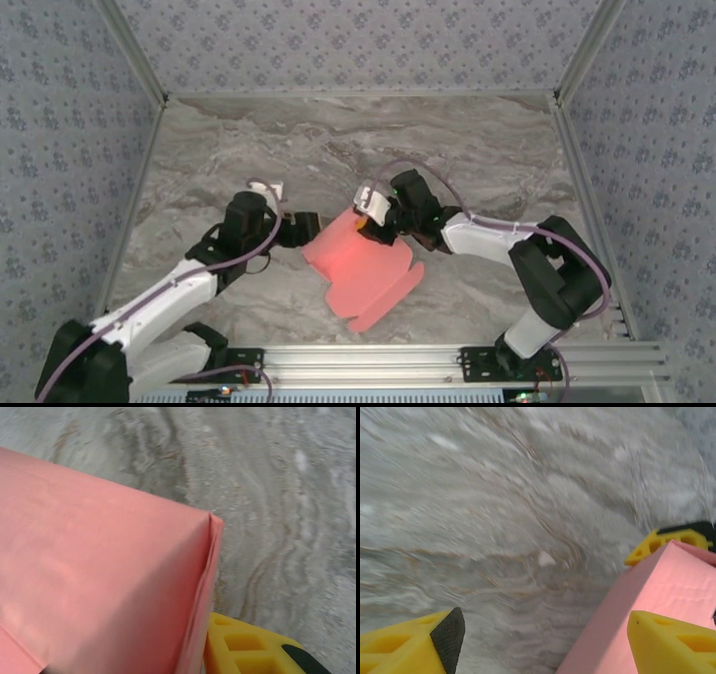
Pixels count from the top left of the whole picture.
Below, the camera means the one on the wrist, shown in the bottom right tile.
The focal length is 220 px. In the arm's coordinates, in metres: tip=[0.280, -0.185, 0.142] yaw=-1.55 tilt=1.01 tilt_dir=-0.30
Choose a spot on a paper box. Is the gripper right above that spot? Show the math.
Paper box: pixel (672, 585)
Going straight down, the gripper lands at: (481, 639)
Offset right in the image: about 0.090 m
Offset up in the image: about 0.026 m
Image right, in the arm's axes = (cos(yaw), sin(yaw)) = (cos(-1.55), sin(-1.55)) = (0.021, -1.000)
Image up, in the arm's axes = (-sin(yaw), cos(yaw)) = (1.000, 0.021)
Move = offset right * image right + offset up * image up = 0.090 * (0.021, -1.000) + 0.026 * (1.000, 0.021) = (0.028, -0.089) m
New position = tip + move = (0.280, -0.185) + (0.028, -0.089) = (0.308, -0.274) m
Distance to move = sqrt(0.028^2 + (-0.089)^2) = 0.093 m
Lined up (within 0.02 m)? 0.093 >= 0.02, so no
